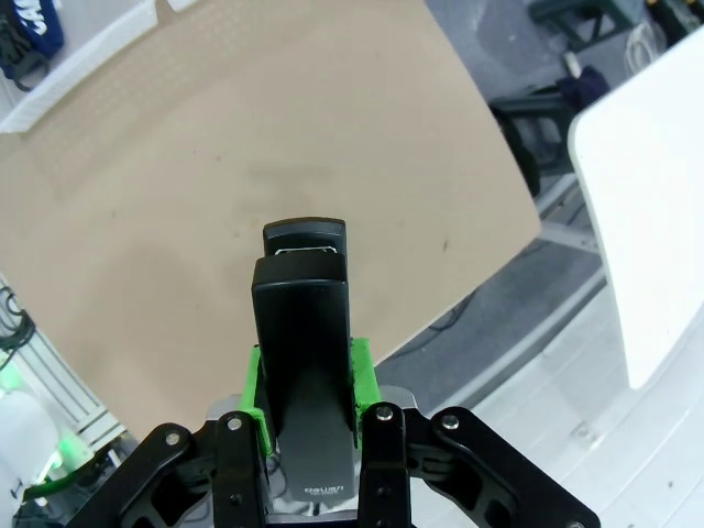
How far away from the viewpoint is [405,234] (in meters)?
0.46

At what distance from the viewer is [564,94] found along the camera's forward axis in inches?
40.29

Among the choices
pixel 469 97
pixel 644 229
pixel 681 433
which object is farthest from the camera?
pixel 681 433

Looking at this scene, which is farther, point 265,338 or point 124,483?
point 265,338

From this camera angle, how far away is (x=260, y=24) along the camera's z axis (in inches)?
14.31

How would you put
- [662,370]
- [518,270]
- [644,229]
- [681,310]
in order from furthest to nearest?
1. [518,270]
2. [662,370]
3. [681,310]
4. [644,229]

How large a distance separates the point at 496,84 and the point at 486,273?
1.24 meters

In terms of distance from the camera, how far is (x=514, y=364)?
1656 mm

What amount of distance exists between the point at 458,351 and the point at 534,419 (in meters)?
0.43

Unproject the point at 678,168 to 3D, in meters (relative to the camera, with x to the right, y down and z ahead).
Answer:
(0.652, -0.206, 0.591)

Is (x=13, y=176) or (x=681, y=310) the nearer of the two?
(x=13, y=176)

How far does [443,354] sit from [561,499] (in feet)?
5.17

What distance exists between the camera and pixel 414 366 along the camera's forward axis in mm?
1559

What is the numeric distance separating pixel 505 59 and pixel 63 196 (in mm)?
1604

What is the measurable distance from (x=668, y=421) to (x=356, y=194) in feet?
4.60

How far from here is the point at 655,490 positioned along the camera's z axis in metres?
0.88

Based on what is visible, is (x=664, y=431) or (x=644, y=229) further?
(x=664, y=431)

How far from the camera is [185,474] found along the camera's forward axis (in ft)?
0.30

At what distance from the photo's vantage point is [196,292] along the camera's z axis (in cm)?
40.8

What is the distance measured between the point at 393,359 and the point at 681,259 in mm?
1094

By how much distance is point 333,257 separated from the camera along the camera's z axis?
11.7 cm

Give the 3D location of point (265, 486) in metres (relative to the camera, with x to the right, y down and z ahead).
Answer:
(-0.022, 0.055, 0.091)

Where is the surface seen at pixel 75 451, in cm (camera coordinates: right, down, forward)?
(-47.7, 30.9, 52.0)
